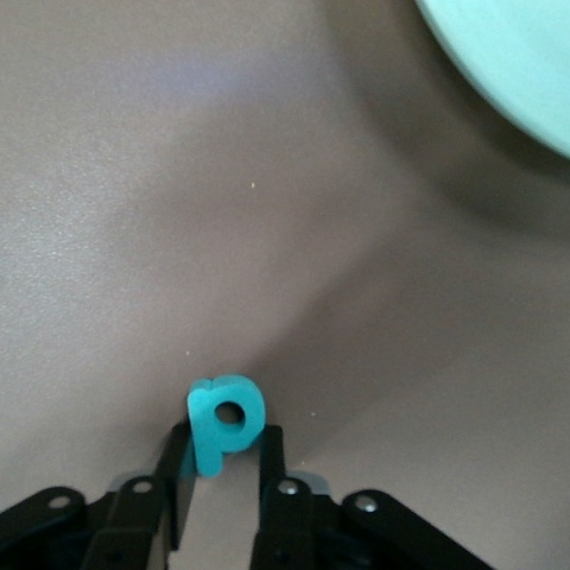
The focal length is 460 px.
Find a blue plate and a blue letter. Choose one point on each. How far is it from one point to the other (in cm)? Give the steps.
Blue plate: at (553, 62), depth ≈ 13.6 cm
Blue letter: at (215, 438), depth ≈ 14.8 cm
Gap across the image ≈ 15.5 cm
Depth gap = 14.8 - 13.6 = 1.2 cm
Distance = √(gap across the image² + depth gap²) = √(15.5² + 1.2²) = 15.5 cm
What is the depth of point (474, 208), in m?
0.15
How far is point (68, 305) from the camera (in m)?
0.15
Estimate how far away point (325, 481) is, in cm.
16.3
